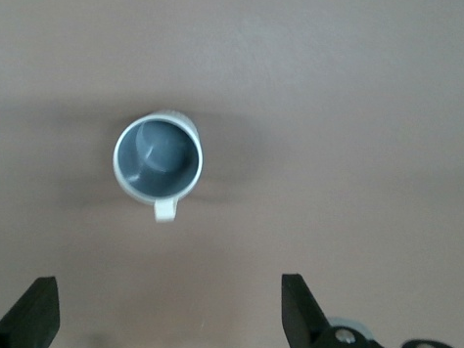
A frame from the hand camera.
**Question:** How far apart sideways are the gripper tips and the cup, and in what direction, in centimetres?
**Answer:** 3.0 cm left

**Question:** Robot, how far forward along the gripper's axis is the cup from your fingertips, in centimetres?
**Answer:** 27.6 cm

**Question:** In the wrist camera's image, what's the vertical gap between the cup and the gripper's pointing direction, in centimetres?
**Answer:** 1.2 cm up

